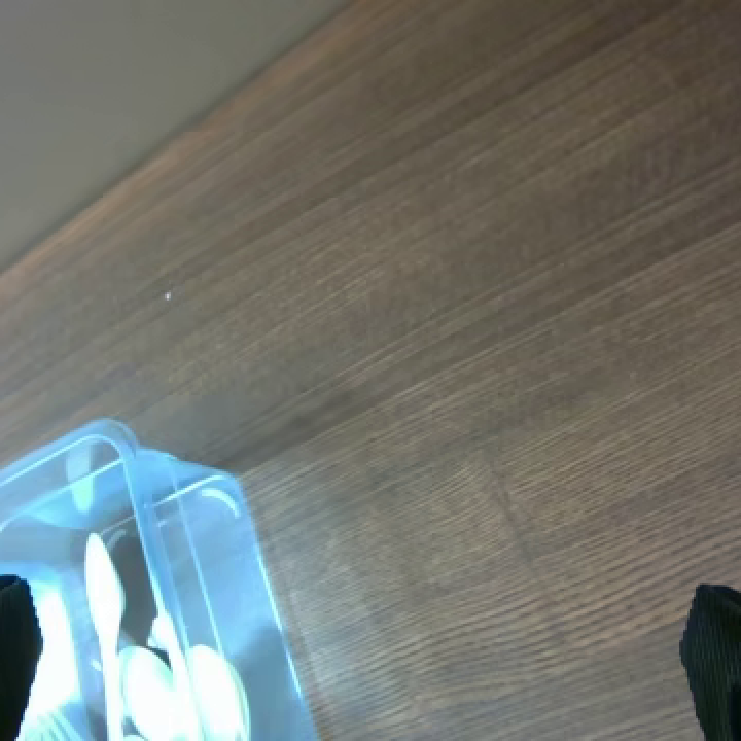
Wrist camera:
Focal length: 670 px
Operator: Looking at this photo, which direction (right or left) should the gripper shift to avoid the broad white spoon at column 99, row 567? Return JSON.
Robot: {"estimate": "right"}
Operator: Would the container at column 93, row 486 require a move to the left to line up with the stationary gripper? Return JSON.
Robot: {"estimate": false}
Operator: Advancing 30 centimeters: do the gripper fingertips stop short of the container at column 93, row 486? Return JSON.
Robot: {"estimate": false}
